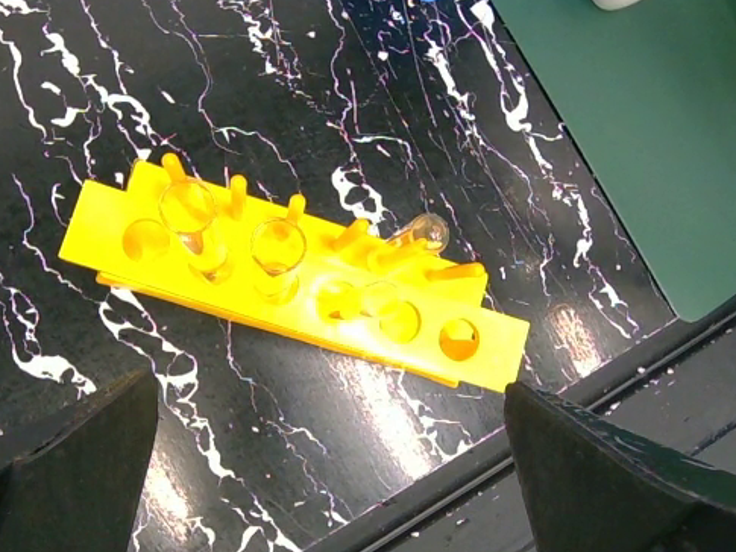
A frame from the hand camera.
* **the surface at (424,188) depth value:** 40 cm
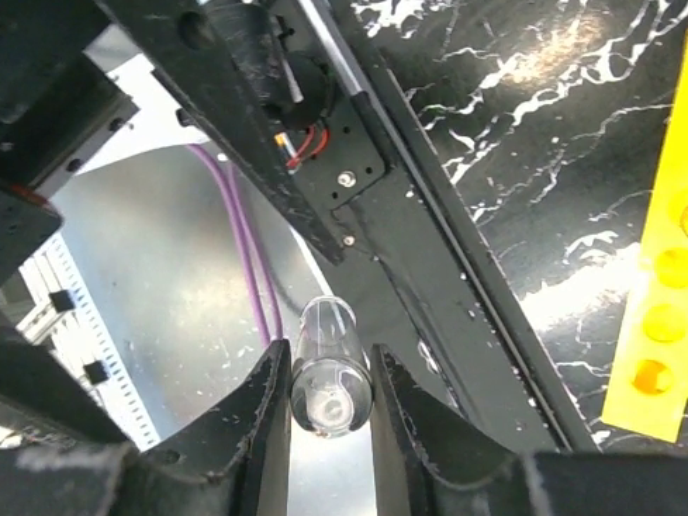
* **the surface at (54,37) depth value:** 13 cm
